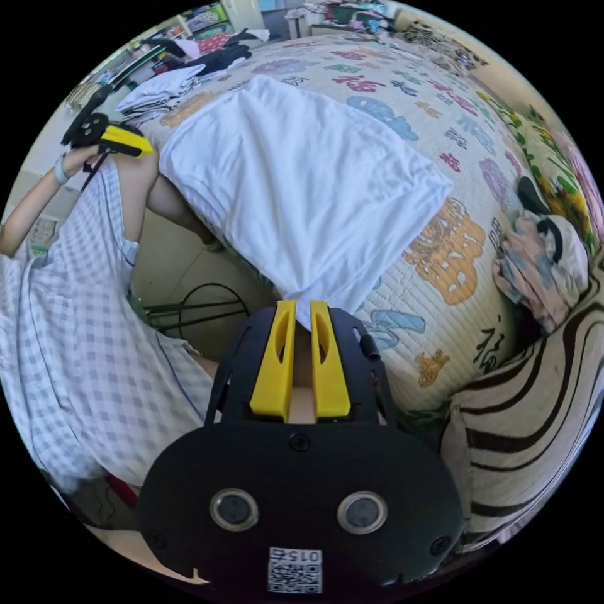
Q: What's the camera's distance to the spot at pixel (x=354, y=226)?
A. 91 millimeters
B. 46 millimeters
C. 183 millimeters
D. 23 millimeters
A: C.
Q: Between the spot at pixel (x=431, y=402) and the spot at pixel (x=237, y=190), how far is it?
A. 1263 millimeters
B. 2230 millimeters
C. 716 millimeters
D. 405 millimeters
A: D.
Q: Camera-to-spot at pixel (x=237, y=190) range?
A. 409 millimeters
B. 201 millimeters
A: B.
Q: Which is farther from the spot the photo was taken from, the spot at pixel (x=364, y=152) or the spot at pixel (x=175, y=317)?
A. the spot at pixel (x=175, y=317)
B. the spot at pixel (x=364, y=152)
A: A.
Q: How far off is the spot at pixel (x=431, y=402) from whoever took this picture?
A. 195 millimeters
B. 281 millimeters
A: A.
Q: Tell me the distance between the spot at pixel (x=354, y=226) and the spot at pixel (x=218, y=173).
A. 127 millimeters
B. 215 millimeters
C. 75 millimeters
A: B.
